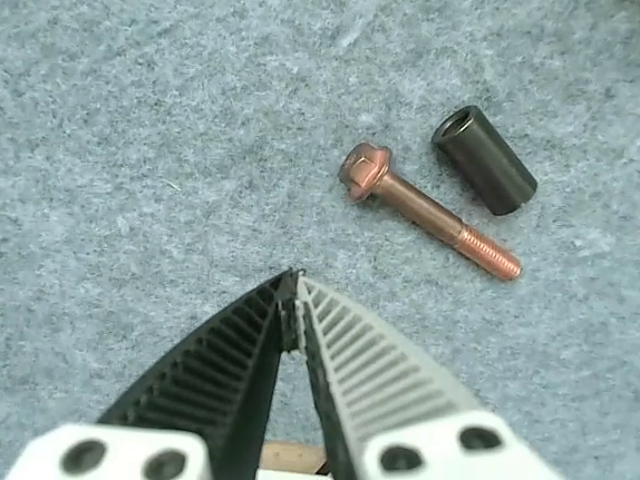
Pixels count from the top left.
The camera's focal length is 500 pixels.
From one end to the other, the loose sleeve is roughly 37 mm.
